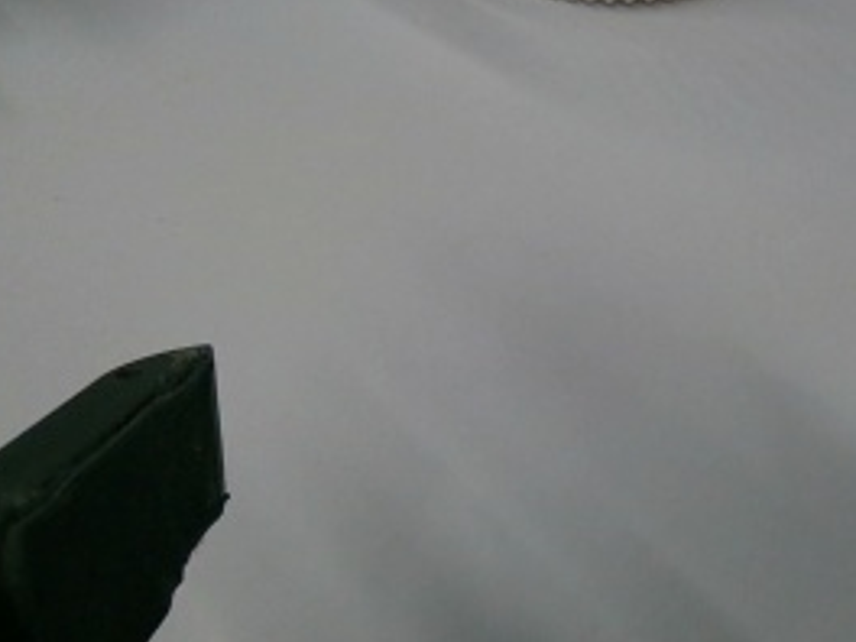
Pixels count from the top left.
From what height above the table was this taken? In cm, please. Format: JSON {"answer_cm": 13.4}
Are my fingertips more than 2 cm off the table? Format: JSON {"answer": true}
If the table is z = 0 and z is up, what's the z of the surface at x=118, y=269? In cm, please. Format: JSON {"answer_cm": 0.0}
